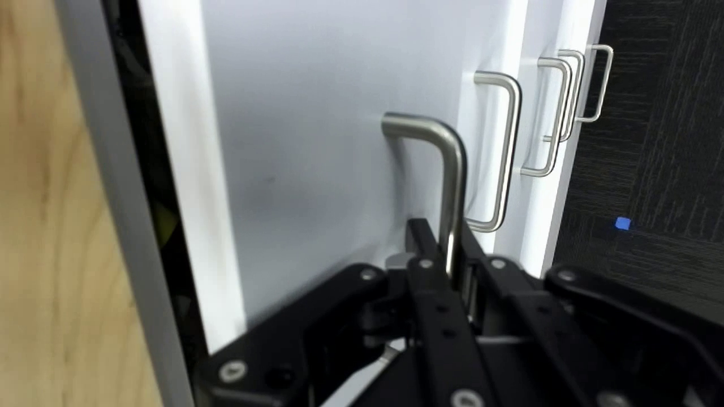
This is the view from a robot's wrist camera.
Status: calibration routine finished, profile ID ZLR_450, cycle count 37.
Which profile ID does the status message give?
ZLR_450
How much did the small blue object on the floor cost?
The photo can't tell me that.
depth from camera for the white top drawer at (306, 169)
A rough figure will do.
12 centimeters from the camera.
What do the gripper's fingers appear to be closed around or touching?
They appear to be on the nearest metal handle.
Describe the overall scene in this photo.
A close-up view looks along a row of pale fronts fitted with metal pull handles, beside a light wood-grain surface. A black mechanical gripper reaches in from the bottom edge. Dark flooring with a small blue object on it is visible on the right.
In terms of distance from the camera, by what margin does the silver bar handle at (455, 163) exceed the wooden worktop at (56, 237)? A rough figure will do.
Estimated 5 centimeters.
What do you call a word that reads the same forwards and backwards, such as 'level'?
It is called a palindrome.
